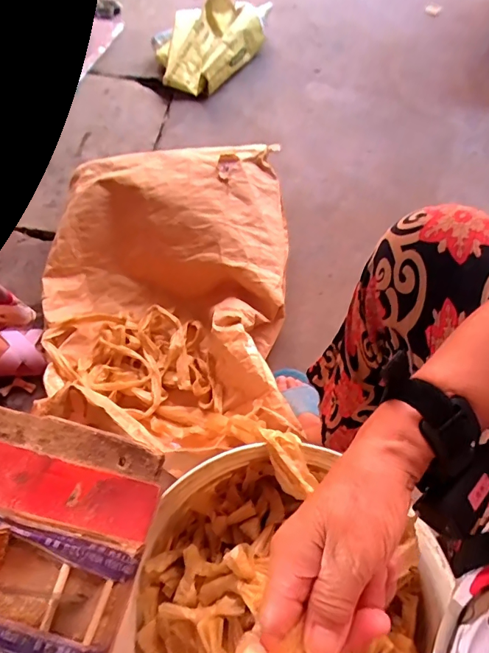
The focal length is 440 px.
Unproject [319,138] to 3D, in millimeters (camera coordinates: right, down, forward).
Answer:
(171, -429, 1017)

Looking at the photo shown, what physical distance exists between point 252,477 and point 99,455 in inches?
6.25

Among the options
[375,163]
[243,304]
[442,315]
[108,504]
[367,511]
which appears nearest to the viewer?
[367,511]

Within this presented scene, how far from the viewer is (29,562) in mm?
298

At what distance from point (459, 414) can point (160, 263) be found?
26.61 inches

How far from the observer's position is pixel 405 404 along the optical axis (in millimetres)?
272

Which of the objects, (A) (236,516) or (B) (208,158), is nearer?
(A) (236,516)

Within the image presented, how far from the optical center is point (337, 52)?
108.5cm

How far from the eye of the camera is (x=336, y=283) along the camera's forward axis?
0.92m

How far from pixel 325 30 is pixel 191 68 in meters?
0.33

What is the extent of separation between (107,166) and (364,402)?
666mm

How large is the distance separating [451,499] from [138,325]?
660mm

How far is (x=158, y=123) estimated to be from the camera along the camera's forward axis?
107.7cm

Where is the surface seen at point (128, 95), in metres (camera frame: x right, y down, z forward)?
(-0.289, -0.574, 1.117)

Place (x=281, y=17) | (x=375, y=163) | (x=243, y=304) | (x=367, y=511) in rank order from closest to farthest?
(x=367, y=511) < (x=243, y=304) < (x=375, y=163) < (x=281, y=17)

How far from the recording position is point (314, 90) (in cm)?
110.8

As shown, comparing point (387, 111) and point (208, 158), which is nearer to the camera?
point (208, 158)

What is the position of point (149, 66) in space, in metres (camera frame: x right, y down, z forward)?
(-0.239, -0.654, 1.133)

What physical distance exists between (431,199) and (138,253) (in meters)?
0.63

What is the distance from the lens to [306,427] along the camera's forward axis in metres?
0.69

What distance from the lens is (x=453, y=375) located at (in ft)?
0.90

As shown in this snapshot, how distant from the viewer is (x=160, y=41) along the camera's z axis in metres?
1.10

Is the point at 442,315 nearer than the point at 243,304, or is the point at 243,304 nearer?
the point at 442,315
